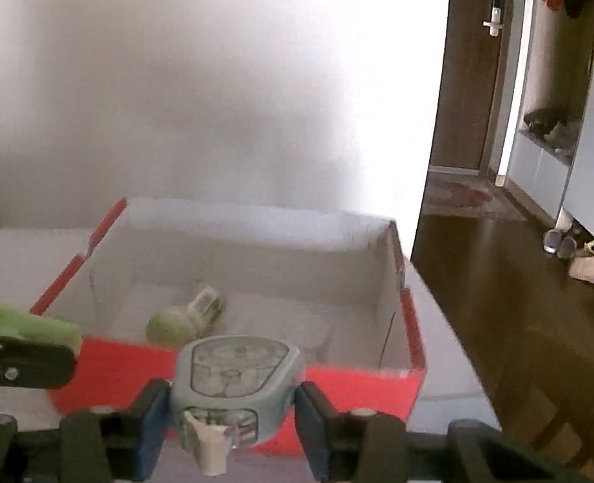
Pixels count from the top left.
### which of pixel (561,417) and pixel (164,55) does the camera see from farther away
pixel (164,55)

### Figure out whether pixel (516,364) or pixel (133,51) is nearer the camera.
pixel (516,364)

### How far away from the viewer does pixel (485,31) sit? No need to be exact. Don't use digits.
ninety-seven inches

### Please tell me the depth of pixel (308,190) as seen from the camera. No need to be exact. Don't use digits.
fifty inches

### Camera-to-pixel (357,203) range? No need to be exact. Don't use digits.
fifty-one inches

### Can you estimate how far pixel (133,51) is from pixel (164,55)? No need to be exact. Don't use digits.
three inches

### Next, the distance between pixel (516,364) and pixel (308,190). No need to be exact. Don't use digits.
thirty-four inches

